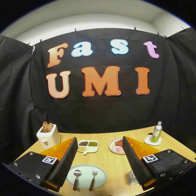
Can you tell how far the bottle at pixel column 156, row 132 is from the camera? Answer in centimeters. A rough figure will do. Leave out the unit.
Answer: 45
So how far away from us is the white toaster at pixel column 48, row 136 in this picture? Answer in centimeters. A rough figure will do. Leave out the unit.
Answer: 44
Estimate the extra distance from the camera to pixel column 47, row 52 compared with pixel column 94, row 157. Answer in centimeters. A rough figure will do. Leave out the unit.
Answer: 41
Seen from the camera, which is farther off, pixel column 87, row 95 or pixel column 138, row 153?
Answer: pixel column 87, row 95
